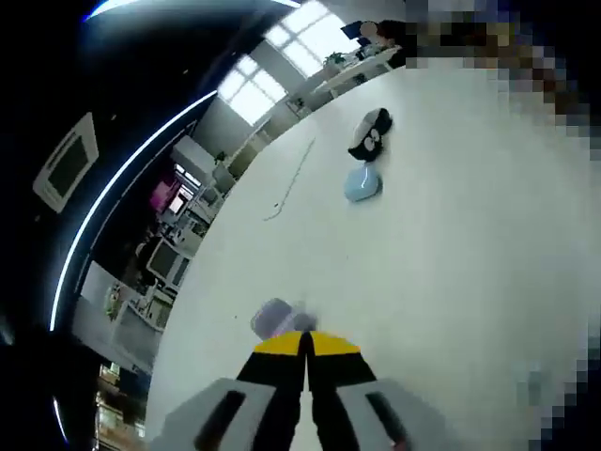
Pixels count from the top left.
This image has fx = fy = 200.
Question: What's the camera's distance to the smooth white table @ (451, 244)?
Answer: ~5.4 inches.

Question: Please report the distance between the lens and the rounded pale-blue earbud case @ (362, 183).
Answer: ~9.1 inches.

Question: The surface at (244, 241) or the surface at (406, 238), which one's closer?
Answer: The surface at (406, 238).

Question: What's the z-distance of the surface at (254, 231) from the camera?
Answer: ~17.2 inches.

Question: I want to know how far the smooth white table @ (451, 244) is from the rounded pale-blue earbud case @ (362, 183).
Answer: ~5.2 inches.

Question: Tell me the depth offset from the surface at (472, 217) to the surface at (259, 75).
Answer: ~141.5 inches.

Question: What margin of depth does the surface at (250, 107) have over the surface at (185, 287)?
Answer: ~153.6 inches.

